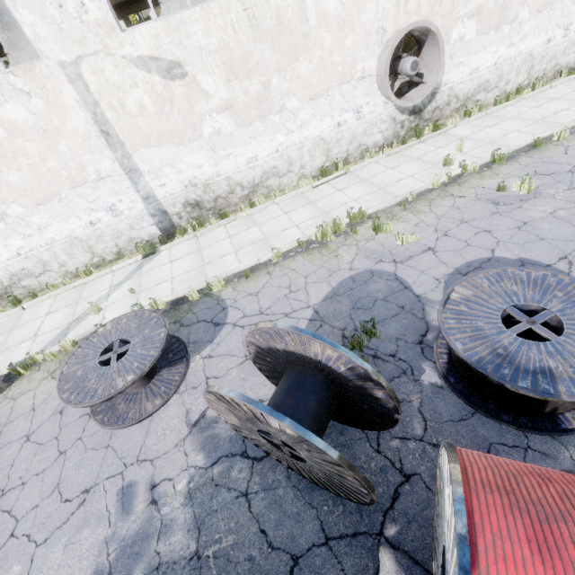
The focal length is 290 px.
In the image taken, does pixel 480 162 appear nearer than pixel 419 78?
Yes

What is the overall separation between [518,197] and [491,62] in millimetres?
7768

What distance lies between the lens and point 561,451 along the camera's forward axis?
3.32 m

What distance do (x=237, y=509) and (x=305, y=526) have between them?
36.3 inches

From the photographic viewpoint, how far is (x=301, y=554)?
326 centimetres

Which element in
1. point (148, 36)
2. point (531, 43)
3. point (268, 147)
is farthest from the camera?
point (531, 43)

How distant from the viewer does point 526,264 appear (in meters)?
5.39

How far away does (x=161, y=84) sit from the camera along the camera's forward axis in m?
7.97

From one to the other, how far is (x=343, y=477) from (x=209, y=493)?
232 cm

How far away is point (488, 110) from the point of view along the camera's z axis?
436 inches

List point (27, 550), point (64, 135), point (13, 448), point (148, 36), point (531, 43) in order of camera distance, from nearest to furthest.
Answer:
point (27, 550) < point (13, 448) < point (148, 36) < point (64, 135) < point (531, 43)

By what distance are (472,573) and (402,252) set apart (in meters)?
5.81

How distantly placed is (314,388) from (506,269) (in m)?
3.48

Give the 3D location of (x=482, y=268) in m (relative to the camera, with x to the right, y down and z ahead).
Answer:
(3.82, -0.38, 5.61)

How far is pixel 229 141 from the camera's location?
9.32 m

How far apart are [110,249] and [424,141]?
12076 millimetres

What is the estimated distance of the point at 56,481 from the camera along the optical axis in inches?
185

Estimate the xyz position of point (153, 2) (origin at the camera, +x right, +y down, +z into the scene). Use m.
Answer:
(-9.12, -19.36, 19.52)

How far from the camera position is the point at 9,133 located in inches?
296

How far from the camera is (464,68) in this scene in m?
10.5

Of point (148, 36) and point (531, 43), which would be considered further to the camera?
point (531, 43)

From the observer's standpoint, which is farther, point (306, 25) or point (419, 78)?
point (419, 78)

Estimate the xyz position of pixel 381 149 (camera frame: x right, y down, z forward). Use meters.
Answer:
(3.55, -5.22, 10.88)
